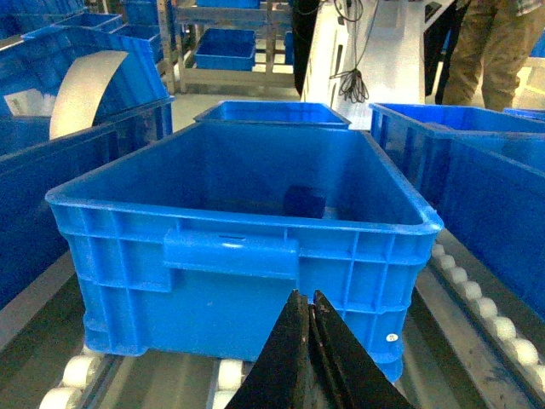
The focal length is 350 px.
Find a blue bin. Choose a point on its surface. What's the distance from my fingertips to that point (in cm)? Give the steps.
Where the fingertips would meet: at (309, 290), depth ~ 10.0 cm
Blue bin: at (192, 257), depth ~ 25.7 cm
Ahead = object depth - fingertip depth = 25.7 - 10.0 = 15.7 cm
Right of the fingertips ~ -7.4 cm
Down from the fingertips ~ 1.1 cm
Straight-line distance = sqrt(ahead**2 + right**2 + down**2) = sqrt(15.7**2 + (-7.4)**2 + 1.1**2) = 17.4 cm
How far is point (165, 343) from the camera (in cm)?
32.5
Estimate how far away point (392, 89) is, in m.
1.37
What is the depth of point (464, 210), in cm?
57.7
